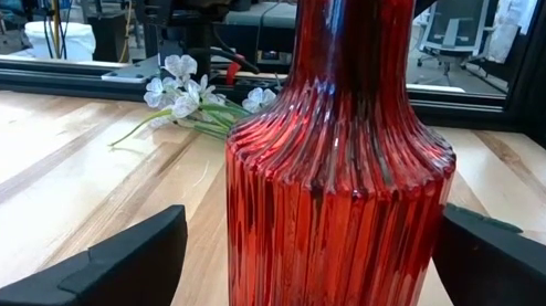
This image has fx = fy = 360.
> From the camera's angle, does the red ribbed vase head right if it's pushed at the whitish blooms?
No.
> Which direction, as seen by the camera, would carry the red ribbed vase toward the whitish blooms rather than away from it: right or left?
Left.
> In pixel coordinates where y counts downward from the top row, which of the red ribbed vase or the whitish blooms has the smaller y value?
The whitish blooms.
